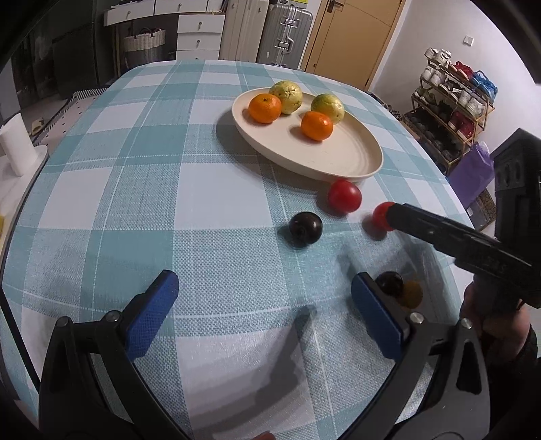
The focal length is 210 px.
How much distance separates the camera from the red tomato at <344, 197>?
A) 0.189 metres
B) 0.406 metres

A

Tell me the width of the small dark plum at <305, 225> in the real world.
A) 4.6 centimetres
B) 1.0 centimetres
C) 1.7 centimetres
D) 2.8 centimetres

D

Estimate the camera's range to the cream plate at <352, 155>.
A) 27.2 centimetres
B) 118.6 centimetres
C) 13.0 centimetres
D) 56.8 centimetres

A

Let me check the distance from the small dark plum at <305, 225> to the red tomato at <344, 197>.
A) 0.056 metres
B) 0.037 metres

A

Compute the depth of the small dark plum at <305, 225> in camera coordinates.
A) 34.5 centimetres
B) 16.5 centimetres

B

